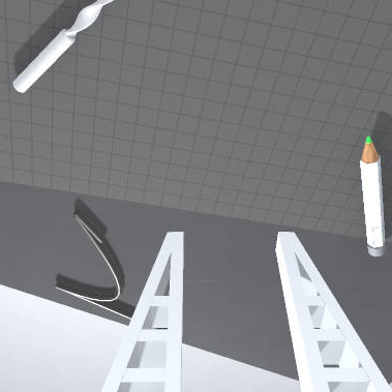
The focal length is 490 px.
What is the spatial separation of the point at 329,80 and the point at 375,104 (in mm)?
28

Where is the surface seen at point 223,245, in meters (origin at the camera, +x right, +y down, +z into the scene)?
(0.017, 0.032, 0.315)

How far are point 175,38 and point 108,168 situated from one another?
0.273ft

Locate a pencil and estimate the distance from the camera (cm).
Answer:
[372, 199], 27.6 cm

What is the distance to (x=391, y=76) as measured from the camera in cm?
24.0

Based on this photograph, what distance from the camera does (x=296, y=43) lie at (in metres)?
0.230

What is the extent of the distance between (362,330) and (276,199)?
15.3cm

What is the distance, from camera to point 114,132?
0.261 meters

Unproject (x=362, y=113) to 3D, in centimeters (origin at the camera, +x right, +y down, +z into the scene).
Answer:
(8.5, -4.2, 25.3)

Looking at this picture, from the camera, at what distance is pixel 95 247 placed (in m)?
0.317

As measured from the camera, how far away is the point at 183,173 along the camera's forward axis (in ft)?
0.910

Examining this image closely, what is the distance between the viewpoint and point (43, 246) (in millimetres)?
316

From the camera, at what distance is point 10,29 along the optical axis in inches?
8.89

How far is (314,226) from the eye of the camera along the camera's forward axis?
11.92 inches
